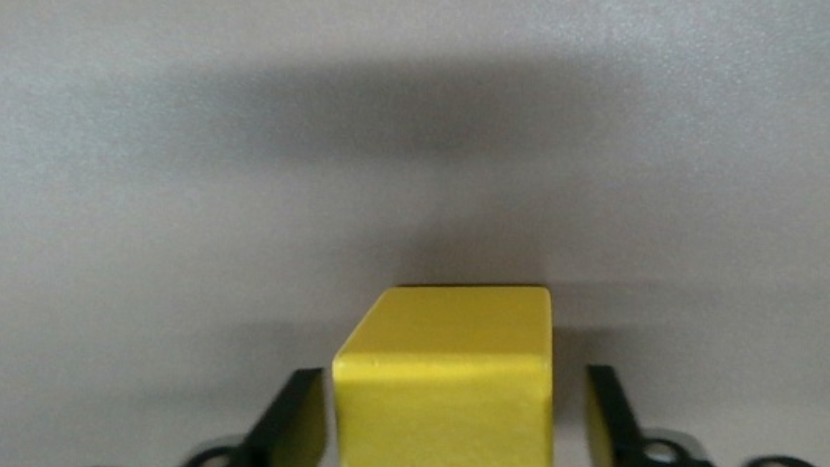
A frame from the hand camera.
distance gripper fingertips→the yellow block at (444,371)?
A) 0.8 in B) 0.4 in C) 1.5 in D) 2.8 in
C)
